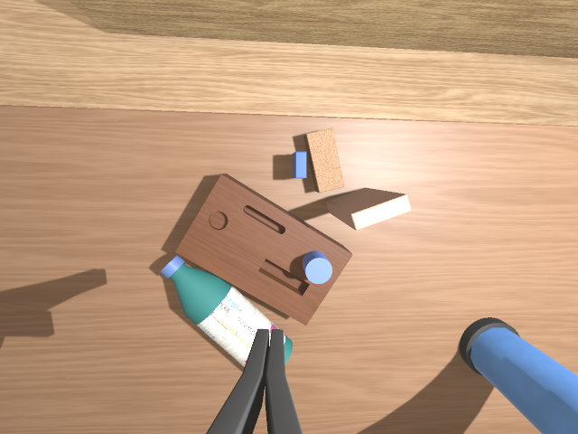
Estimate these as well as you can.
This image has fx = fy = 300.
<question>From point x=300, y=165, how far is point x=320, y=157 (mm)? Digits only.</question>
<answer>36</answer>
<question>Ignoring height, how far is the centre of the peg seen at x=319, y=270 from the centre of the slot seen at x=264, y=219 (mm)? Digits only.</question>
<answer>85</answer>
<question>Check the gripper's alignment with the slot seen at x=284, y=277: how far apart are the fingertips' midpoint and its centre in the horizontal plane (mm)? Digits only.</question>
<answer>61</answer>
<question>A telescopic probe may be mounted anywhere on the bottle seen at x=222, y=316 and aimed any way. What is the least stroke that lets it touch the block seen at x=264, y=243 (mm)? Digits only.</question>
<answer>5</answer>
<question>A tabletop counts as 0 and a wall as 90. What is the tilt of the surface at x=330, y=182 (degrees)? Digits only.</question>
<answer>0</answer>
